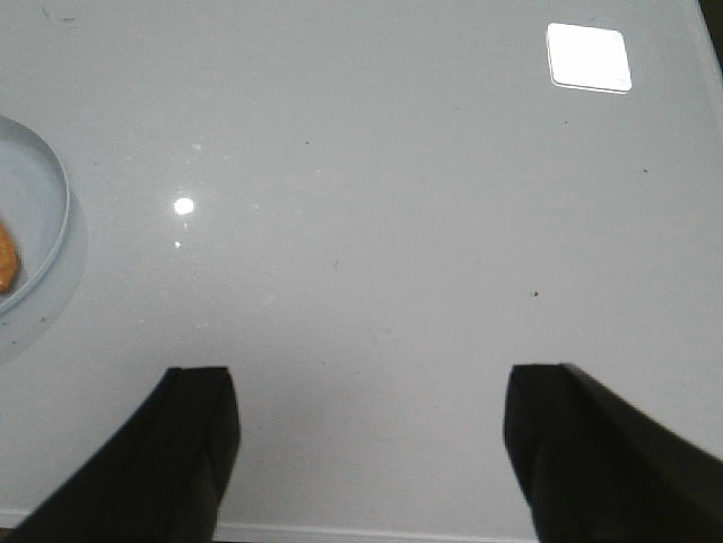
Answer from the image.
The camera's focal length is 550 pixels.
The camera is 36.7 cm above the table.
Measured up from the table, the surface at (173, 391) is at 26.2 cm.
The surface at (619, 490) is 28.5 cm above the table.
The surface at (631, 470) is 28.6 cm above the table.
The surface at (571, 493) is 28.3 cm above the table.
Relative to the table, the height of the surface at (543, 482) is 27.3 cm.
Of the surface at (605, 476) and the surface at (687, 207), the surface at (687, 207) is lower.
